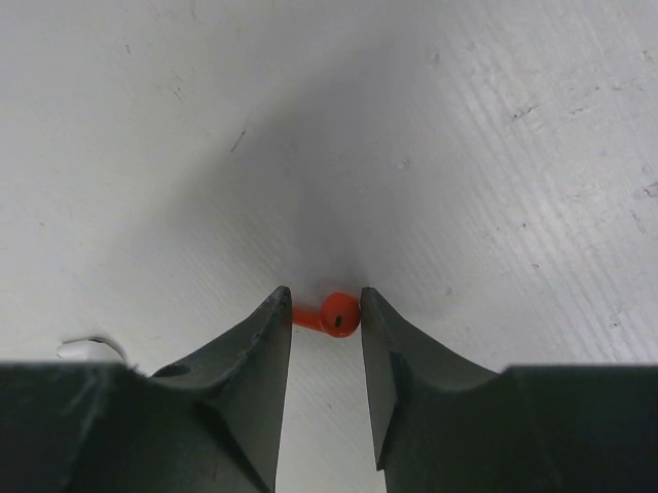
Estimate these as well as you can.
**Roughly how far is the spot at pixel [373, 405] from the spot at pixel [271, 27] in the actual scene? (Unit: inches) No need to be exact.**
5 in.

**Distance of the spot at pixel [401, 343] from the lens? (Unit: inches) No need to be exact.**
4 in.

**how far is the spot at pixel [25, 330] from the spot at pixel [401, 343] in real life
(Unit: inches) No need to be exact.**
8 in.

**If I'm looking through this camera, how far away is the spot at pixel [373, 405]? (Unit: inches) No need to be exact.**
4 in.

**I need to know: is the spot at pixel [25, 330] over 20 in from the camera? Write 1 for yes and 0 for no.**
0

